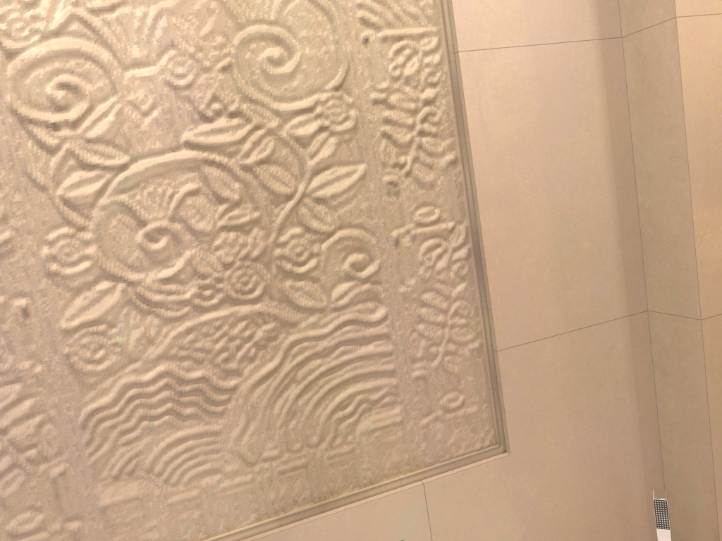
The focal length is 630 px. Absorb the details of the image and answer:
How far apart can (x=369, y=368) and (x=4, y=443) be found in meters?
0.68

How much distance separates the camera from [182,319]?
1.16 meters

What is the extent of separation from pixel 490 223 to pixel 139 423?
0.81 m

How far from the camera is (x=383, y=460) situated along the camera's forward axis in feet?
4.35

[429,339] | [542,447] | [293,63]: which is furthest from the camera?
[542,447]

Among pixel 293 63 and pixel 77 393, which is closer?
pixel 77 393

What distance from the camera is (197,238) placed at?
3.81ft

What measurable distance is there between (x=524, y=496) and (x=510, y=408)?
8.5 inches

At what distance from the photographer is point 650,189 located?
143cm

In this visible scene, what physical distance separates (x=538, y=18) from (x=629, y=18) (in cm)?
22

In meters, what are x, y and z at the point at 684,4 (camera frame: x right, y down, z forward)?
(0.66, -0.55, 1.28)

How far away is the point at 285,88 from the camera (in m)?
1.20

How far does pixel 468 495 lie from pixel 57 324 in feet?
2.98

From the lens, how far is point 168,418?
117cm

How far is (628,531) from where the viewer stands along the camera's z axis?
5.04 feet

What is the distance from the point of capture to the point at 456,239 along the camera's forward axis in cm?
134

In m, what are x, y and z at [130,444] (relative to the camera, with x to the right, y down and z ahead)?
(-0.42, 0.32, 1.15)

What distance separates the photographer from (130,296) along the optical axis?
113 cm

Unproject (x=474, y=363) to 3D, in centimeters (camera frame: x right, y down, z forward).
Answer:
(25, 20, 138)

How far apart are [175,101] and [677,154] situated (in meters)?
1.04

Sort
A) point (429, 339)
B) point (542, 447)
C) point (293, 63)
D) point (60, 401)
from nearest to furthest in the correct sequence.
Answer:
1. point (60, 401)
2. point (293, 63)
3. point (429, 339)
4. point (542, 447)

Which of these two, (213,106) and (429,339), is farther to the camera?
(429,339)

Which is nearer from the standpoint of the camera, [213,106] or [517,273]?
[213,106]
